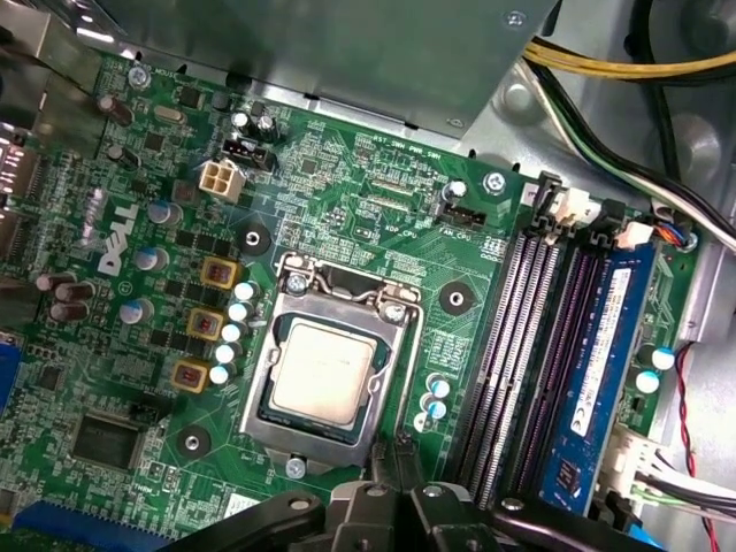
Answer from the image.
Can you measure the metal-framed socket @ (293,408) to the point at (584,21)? ~18.3 centimetres
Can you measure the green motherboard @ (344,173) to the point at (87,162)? ~9.2 centimetres
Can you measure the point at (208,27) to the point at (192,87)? ~2.7 centimetres
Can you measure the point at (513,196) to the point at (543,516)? ~10.6 centimetres
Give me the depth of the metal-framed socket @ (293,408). ~15.5 centimetres
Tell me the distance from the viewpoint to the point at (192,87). ~16.2 centimetres
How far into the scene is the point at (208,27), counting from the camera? ~14.0 centimetres
